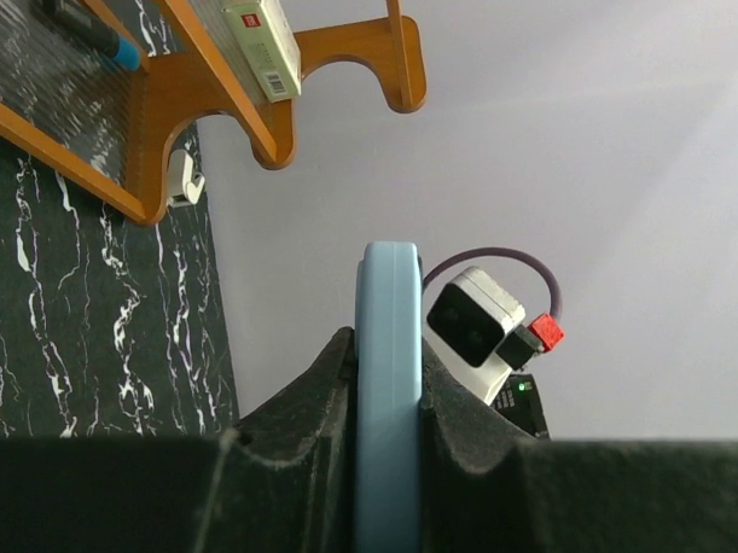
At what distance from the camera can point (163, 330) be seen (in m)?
0.569

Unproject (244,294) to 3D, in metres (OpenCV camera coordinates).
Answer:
(-0.179, 0.025, 0.766)

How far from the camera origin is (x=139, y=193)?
0.519 m

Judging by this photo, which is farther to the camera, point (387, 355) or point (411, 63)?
point (411, 63)

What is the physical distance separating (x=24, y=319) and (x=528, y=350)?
34.9cm

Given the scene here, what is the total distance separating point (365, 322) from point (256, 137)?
392 mm

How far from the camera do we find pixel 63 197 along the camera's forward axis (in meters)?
0.439

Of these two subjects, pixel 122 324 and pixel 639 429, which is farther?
pixel 639 429

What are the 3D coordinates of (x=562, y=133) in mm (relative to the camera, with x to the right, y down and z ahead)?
(260, -192, 689)

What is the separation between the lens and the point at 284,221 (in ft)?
2.476

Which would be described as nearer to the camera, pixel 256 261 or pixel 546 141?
pixel 546 141

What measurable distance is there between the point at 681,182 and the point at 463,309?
1.805 feet

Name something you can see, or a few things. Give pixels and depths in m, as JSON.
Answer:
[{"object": "phone case", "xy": [387, 310], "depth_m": 0.106}]

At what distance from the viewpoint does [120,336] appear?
0.492 metres

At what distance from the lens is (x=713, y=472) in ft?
0.104

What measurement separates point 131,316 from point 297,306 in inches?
10.97

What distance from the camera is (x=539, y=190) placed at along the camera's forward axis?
2.294ft

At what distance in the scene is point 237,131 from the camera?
755 mm
